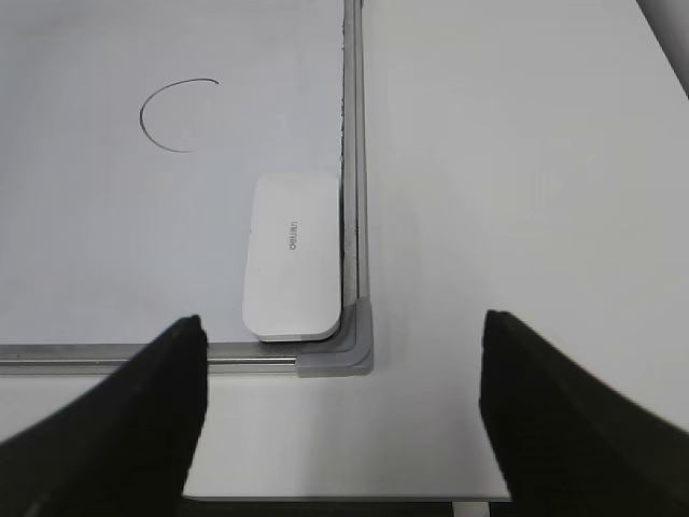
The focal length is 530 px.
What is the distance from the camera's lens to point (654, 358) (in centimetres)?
33.1

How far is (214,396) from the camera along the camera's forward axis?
0.330m

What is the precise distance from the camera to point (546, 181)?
0.416 m

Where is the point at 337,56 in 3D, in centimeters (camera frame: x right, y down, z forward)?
(-0.9, -17.5, 50.9)

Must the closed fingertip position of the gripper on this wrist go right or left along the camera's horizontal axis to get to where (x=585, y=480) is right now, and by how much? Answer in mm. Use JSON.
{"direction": "right", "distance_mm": 34}

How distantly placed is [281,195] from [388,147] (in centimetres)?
11.2

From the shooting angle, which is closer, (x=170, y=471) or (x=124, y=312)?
(x=170, y=471)

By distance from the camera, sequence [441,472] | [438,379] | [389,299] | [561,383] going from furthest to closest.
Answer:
[389,299] → [438,379] → [441,472] → [561,383]

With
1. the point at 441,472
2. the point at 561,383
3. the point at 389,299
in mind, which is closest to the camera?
the point at 561,383

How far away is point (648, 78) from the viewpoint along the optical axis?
18.88 inches

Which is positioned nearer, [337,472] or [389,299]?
[337,472]

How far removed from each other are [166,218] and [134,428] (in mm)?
340

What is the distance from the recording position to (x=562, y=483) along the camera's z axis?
0.080 meters

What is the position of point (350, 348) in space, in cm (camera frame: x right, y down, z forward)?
(0.2, 6.9, 33.2)

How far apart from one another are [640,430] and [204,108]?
45.6 cm

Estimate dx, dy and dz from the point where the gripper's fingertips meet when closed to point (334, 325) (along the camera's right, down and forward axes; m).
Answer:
(-0.007, 0.027, 0.200)

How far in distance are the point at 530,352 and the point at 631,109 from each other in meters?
0.439

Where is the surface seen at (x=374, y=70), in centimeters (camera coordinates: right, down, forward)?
(2.6, -15.9, 50.0)

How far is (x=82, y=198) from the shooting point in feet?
1.369

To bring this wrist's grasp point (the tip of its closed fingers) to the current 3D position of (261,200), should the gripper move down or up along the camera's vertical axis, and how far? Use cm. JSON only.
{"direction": "up", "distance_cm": 5.3}

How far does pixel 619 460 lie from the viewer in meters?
0.066

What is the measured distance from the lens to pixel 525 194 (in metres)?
0.410

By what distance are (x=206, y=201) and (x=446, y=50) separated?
0.910 ft

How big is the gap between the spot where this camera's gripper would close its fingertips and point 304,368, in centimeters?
21.6

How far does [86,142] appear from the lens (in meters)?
0.452

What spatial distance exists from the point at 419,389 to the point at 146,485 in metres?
0.258

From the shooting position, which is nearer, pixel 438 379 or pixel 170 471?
pixel 170 471
